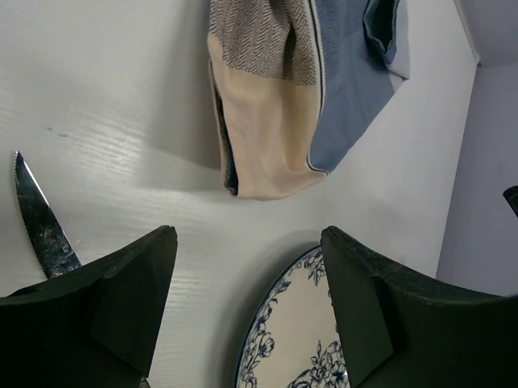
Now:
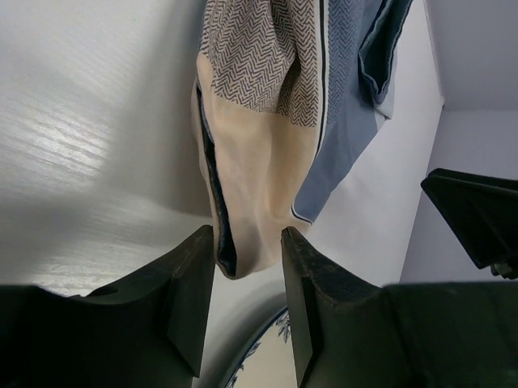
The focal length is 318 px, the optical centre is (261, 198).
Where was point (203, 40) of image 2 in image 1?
[211, 22]
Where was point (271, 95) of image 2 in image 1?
[274, 62]
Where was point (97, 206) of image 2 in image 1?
[145, 157]
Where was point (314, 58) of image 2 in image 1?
[306, 25]
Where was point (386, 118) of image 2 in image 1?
[403, 79]
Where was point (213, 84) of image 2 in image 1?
[224, 58]
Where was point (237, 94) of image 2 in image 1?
[245, 64]
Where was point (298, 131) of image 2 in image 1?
[302, 91]
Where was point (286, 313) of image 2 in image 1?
[313, 258]
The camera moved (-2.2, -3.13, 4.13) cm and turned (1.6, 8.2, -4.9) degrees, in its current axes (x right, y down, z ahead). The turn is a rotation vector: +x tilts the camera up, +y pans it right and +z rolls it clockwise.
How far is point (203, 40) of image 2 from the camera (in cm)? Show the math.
Same point in image 1: (211, 22)
Lens distortion: small
Without the rotation = (211, 22) rotated by (-1.6, -8.2, 4.9) degrees = (180, 23)
Disparity in x = 180 - 203 = -23 px
Pixels from centre = 180 - 261 = -81 px
Depth = (focal length * move right - pixels from centre * move ahead) / disparity = (318 * (-2.2) - (-81) * 4.13) / (-23) = (-699.6 - (-334.53)) / (-23) = -365.07 / (-23) = 15.9 cm
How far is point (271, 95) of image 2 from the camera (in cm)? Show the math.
Same point in image 1: (274, 62)
Lens distortion: small
Without the rotation = (274, 62) rotated by (-1.6, -8.2, 4.9) degrees = (240, 72)
Disparity in x = 240 - 271 = -31 px
Pixels from centre = 240 - 261 = -21 px
Depth = (focal length * move right - pixels from centre * move ahead) / disparity = (318 * (-2.2) - (-21) * 4.13) / (-31) = (-699.6 - (-86.73)) / (-31) = -612.87 / (-31) = 19.8 cm
